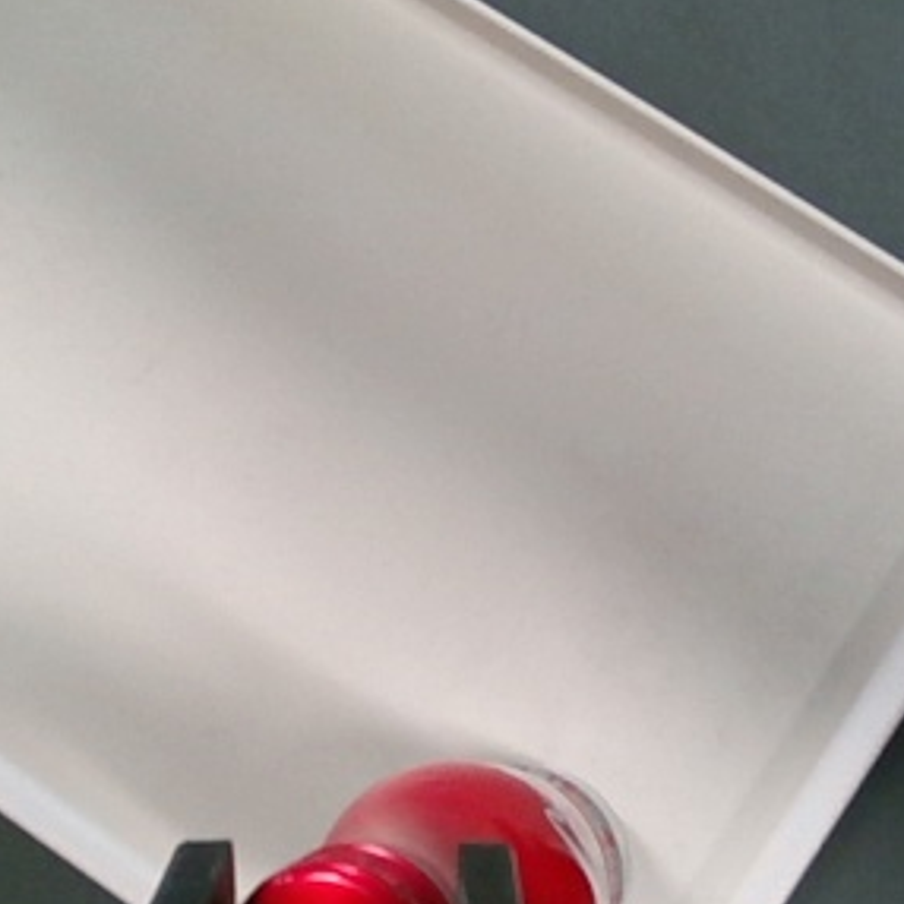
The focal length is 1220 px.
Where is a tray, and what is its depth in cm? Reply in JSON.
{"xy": [263, 333], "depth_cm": 35.7}
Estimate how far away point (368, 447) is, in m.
0.352
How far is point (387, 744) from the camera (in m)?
0.343
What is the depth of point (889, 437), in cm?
35.0
